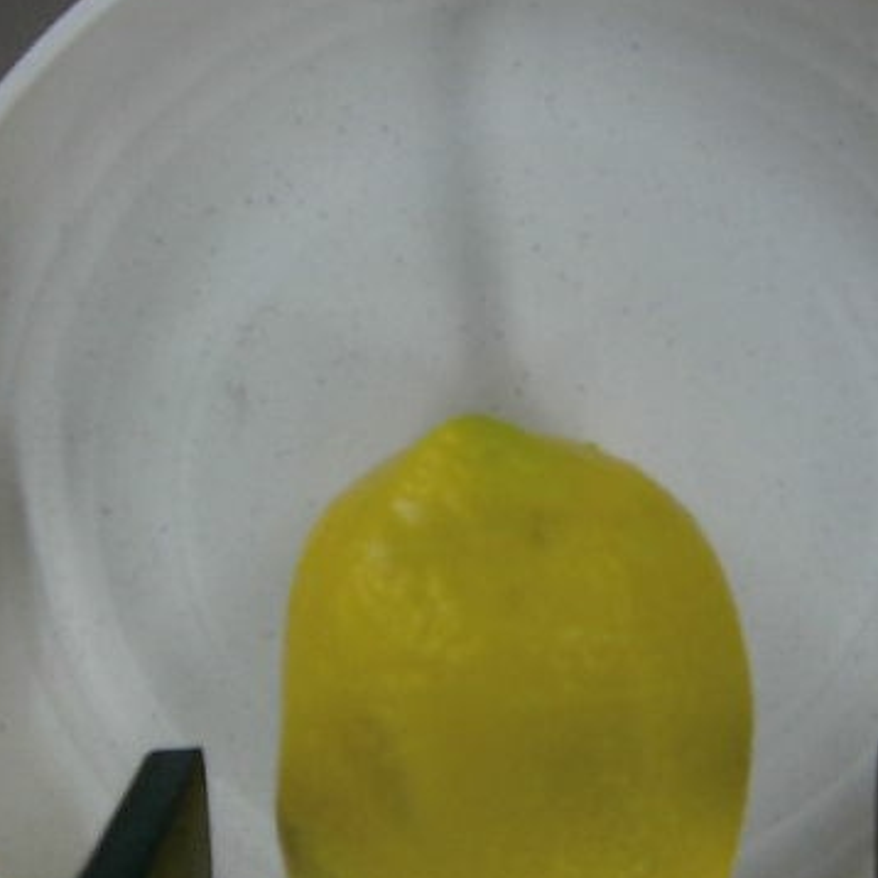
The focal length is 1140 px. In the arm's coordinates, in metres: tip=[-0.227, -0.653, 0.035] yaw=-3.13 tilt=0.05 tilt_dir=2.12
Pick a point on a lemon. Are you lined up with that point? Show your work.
Lemon: at (513, 766)
Going straight down, the gripper lands at: (536, 774)
Offset right in the image ≈ -0.004 m
Offset up in the image ≈ 0.014 m
Image right, in the arm's axes = (cos(yaw), sin(yaw)) = (cos(-3.13), sin(-3.13)) = (-1.000, -0.012)
Image up, in the arm's axes = (-sin(yaw), cos(yaw)) = (0.012, -1.000)
Move = offset right * image right + offset up * image up = -0.004 * (-1.000, -0.012) + 0.014 * (0.012, -1.000) = (0.004, -0.014) m
Goal = tip + move = (-0.227, -0.653) + (0.004, -0.014) = (-0.223, -0.667) m
Length of the move = sqrt(0.004^2 + (-0.014)^2) = 0.015 m
Lined up (within 0.02 m)? 0.015 < 0.02, so yes
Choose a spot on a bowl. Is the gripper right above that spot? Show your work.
Bowl: at (633, 138)
Going straight down, the gripper lands at: (536, 774)
Offset right in the image ≈ 0.019 m
Offset up in the image ≈ 0.089 m
Image right, in the arm's axes = (cos(yaw), sin(yaw)) = (cos(-3.13), sin(-3.13)) = (-1.000, -0.012)
Image up, in the arm's axes = (-sin(yaw), cos(yaw)) = (0.012, -1.000)
Move = offset right * image right + offset up * image up = 0.019 * (-1.000, -0.012) + 0.089 * (0.012, -1.000) = (-0.018, -0.089) m
Goal = tip + move = (-0.227, -0.653) + (-0.018, -0.089) = (-0.245, -0.742) m
Length of the move = sqrt((-0.018)^2 + (-0.089)^2) = 0.091 m
Lined up (within 0.02 m)? 0.091 >= 0.02, so no
